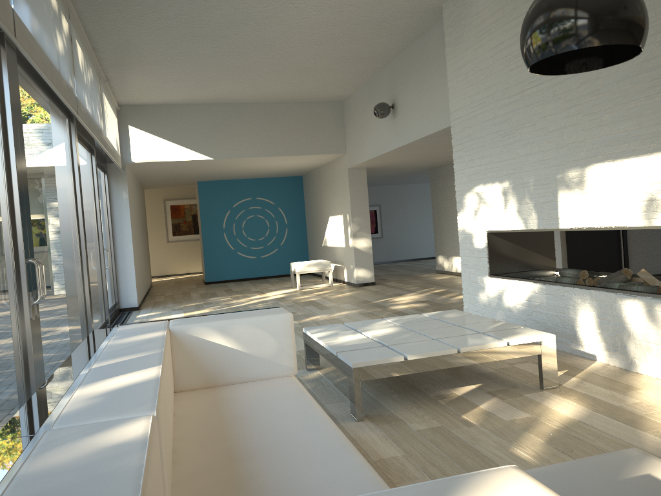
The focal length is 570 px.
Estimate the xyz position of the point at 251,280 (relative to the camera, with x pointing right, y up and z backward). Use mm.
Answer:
(-1705, -862, -12345)

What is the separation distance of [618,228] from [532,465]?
1.83m

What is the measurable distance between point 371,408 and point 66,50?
354 centimetres

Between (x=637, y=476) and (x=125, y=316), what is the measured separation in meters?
7.39

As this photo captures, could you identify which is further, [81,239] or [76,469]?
[81,239]

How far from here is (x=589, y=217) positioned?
3.74 m

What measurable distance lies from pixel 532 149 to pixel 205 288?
827 cm

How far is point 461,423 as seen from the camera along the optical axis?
2836 mm

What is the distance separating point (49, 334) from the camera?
3.42 metres

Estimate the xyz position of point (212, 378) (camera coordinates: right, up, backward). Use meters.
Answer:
(-0.51, -0.59, -2.45)

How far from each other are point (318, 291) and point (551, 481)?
25.8 feet

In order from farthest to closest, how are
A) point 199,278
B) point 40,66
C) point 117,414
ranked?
point 199,278 > point 40,66 > point 117,414

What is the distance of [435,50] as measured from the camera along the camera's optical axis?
19.8 feet

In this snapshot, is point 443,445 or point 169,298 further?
point 169,298

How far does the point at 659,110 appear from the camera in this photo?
315 cm

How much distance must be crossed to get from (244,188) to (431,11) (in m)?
7.40

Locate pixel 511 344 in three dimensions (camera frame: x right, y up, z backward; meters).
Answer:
(1.01, -0.58, -3.21)

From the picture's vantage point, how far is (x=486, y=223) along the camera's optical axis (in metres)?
5.00

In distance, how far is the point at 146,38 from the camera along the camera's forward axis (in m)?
5.76

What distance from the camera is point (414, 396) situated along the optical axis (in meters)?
3.32

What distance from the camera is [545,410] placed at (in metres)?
2.93

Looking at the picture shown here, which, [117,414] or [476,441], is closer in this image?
[117,414]

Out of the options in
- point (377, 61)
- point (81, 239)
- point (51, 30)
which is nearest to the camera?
point (51, 30)
